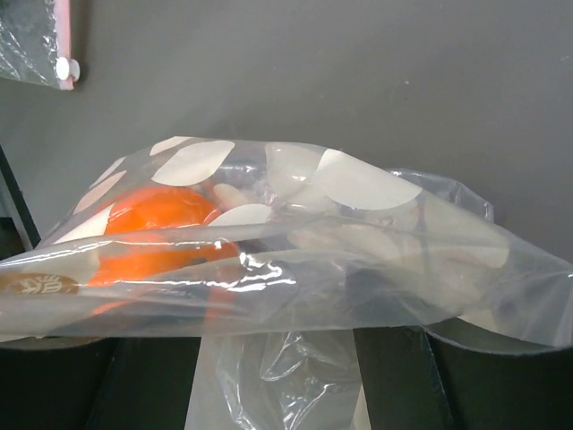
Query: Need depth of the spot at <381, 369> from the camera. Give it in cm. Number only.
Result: 9.9
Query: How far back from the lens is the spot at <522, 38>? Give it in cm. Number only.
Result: 14.8
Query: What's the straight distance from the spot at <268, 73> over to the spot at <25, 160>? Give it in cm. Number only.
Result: 23.1
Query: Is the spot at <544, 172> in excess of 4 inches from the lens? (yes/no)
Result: Yes
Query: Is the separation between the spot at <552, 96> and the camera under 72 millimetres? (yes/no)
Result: No
